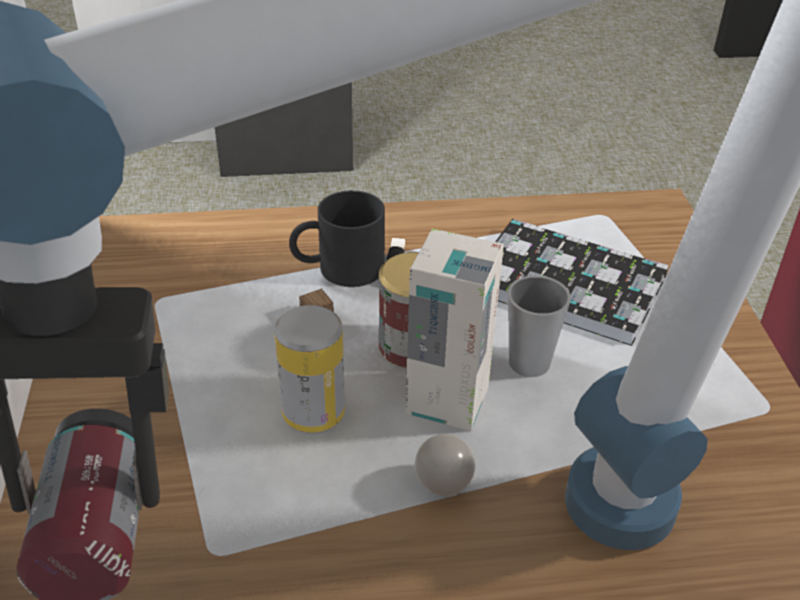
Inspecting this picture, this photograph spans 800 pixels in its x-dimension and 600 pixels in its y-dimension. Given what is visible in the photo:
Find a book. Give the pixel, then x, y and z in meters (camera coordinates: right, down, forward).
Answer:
[589,276], at (0.228, -0.028, 1.153)

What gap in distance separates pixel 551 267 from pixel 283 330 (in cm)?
39.1

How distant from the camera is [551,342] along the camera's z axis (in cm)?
101.4

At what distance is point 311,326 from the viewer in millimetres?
923

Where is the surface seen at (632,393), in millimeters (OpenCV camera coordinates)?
(195, 78, 805)

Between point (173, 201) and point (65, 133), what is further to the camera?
point (173, 201)

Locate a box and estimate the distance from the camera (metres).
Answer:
(451,327), 0.906 metres

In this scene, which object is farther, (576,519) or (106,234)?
(106,234)

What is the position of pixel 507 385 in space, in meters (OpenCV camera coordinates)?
(0.116, 0.093, 1.038)

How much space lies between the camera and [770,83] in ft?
2.116

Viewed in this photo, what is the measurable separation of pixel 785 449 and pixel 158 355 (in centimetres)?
70.1

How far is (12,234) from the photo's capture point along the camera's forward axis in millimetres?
426

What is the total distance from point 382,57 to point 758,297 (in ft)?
7.745

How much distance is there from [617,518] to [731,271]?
0.268 m

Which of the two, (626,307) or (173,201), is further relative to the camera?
(173,201)

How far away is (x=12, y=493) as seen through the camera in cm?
57.3

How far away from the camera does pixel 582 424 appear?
0.856m

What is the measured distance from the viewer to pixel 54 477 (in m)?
0.576

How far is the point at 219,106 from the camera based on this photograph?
0.448m
